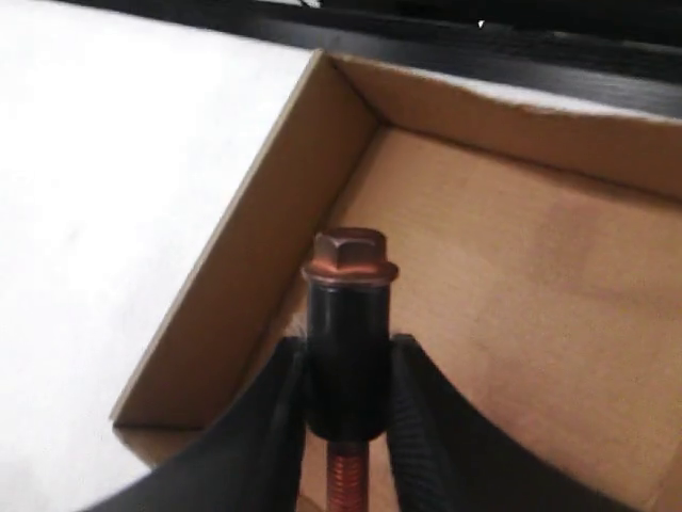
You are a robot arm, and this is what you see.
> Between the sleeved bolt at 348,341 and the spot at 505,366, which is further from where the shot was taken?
The spot at 505,366 is further away.
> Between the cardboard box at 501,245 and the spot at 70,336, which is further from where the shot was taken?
The spot at 70,336 is further away.
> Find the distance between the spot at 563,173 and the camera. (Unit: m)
The spot at 563,173 sits about 0.177 m away.
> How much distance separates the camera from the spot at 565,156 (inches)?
Depth: 6.4 in.
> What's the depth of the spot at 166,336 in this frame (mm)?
About 177 mm.
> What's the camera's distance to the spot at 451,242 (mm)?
Somewhere near 188 mm.
